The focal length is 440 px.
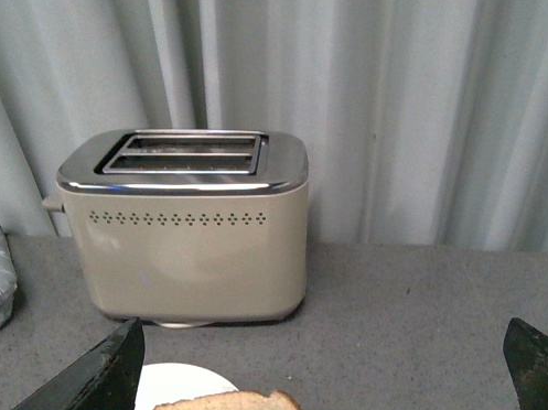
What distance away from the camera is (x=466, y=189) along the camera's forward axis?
630 millimetres

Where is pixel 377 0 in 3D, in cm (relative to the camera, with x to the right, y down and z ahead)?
(12.4, -24.4, 53.6)

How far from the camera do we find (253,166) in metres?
0.433

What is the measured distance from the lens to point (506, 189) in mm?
593

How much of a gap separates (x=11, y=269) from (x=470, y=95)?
1.989ft

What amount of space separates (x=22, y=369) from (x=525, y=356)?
0.488 meters

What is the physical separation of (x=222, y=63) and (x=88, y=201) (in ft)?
0.830

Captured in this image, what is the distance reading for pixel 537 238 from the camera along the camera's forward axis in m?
0.647

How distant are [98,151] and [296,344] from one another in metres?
0.294

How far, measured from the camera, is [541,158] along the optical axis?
1.904 ft

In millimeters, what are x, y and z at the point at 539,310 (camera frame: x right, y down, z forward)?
(319, 126, 512)

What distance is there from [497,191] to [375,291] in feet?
0.755

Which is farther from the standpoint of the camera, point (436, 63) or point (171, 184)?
point (436, 63)

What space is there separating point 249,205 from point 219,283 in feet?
0.322

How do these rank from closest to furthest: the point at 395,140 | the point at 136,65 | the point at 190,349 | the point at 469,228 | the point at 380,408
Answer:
1. the point at 380,408
2. the point at 190,349
3. the point at 136,65
4. the point at 395,140
5. the point at 469,228

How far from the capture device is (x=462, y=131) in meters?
0.578

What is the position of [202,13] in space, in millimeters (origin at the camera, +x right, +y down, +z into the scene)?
(-85, -226, 533)

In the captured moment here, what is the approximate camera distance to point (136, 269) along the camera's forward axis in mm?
449

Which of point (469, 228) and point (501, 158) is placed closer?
point (501, 158)

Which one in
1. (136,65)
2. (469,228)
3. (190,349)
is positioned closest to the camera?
(190,349)

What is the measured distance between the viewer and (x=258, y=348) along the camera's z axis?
1.517 ft

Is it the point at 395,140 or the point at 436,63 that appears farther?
the point at 395,140

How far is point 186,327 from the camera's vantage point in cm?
49.1
